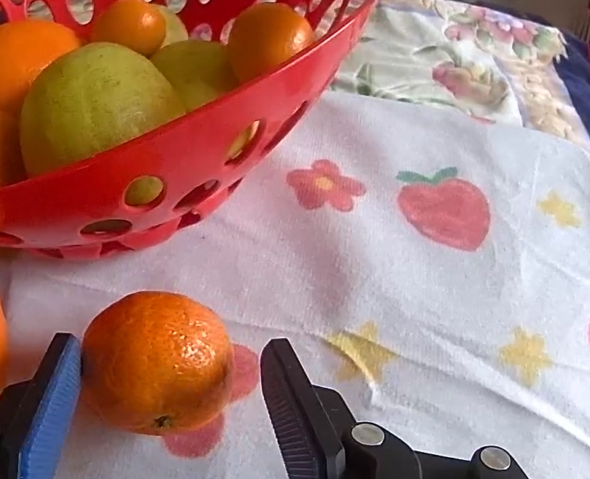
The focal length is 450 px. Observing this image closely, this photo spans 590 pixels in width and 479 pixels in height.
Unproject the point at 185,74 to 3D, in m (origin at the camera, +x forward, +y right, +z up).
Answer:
(0.167, -0.041, 0.066)

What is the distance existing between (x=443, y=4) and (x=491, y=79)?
0.976 ft

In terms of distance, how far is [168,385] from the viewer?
10.5cm

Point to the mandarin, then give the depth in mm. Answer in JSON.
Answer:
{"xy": [159, 363], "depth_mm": 105}

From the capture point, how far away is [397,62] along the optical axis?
2.683ft

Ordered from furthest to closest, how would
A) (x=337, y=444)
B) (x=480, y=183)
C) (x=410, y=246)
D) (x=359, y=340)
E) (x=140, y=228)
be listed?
(x=480, y=183) > (x=410, y=246) > (x=359, y=340) > (x=140, y=228) > (x=337, y=444)

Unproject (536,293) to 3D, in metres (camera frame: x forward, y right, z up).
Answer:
(0.179, 0.110, -0.023)

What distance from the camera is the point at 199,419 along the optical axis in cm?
11.3

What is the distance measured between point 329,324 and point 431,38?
895 mm

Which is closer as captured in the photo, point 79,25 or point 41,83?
point 41,83

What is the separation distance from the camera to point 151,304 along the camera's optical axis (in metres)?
0.113

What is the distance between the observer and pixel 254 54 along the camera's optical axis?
0.513 feet

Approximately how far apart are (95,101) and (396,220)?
0.136m

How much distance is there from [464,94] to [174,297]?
2.566 ft

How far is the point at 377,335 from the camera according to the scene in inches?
6.47

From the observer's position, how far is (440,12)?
93.2 cm

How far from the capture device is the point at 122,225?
11.9cm

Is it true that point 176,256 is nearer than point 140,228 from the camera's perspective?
No
